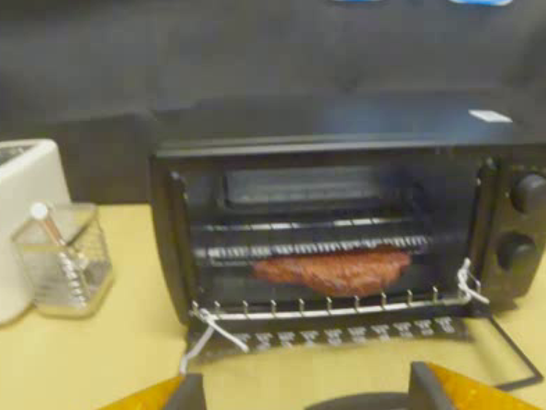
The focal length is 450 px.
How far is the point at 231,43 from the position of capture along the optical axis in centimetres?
66.8

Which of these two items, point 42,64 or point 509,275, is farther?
point 42,64

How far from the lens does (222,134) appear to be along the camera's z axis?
1.277 ft

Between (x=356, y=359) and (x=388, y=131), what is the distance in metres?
0.235

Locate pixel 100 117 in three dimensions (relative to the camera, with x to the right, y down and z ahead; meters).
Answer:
(-0.292, -0.163, 0.696)

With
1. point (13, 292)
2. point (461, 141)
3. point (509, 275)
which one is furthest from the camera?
point (13, 292)

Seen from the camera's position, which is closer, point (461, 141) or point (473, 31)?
point (461, 141)

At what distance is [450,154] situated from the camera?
337 millimetres

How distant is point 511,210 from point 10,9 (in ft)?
2.642

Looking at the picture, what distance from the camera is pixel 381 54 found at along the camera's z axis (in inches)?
27.08

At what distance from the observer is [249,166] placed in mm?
339

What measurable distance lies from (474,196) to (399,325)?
6.34 inches

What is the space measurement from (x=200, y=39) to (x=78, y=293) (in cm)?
47.4

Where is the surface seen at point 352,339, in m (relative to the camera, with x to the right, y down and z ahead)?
(0.075, 0.148, 0.405)

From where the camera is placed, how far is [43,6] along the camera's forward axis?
603 millimetres

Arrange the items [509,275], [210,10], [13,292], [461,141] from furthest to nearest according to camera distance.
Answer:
[210,10] → [13,292] → [509,275] → [461,141]

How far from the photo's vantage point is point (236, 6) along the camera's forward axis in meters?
0.644

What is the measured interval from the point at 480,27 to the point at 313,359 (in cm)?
67.8

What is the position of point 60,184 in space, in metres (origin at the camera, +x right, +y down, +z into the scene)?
(-0.297, -0.029, 0.570)

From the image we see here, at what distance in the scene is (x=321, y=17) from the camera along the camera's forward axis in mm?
661

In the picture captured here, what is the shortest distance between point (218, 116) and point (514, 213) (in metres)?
0.325

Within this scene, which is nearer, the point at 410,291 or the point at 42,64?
the point at 410,291

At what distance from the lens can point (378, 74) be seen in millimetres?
701
